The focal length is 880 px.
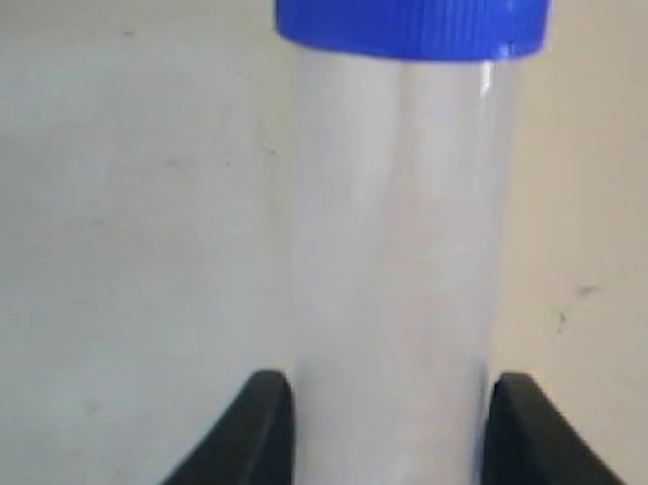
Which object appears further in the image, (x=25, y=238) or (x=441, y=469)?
(x=25, y=238)

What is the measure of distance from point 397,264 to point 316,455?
33 mm

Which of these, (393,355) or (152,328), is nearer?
(393,355)

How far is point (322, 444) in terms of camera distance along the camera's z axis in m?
0.132

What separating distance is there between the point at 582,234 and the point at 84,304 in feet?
0.440

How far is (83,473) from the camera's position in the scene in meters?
0.207

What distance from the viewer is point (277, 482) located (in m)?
0.089

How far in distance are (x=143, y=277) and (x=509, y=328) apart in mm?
100

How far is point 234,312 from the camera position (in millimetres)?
212

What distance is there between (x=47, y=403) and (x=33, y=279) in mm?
28

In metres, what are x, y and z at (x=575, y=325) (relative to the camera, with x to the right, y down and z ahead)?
(0.072, 0.024, 0.247)

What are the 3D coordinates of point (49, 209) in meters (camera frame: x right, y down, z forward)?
(-0.059, -0.007, 0.197)

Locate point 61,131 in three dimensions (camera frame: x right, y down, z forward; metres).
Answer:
(-0.056, -0.024, 0.195)

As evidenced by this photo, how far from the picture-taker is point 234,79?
0.672 ft

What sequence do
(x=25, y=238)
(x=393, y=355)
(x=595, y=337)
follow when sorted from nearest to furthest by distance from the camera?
(x=393, y=355) < (x=25, y=238) < (x=595, y=337)

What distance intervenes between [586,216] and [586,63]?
43 millimetres

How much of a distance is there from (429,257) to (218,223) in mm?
95

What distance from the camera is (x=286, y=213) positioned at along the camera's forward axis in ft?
0.694

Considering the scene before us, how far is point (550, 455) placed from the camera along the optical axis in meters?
0.093

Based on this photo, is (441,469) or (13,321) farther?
(13,321)

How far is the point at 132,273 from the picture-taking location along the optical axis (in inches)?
8.03

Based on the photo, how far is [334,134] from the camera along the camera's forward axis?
0.115 m

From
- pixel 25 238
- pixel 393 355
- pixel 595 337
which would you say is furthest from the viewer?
pixel 595 337
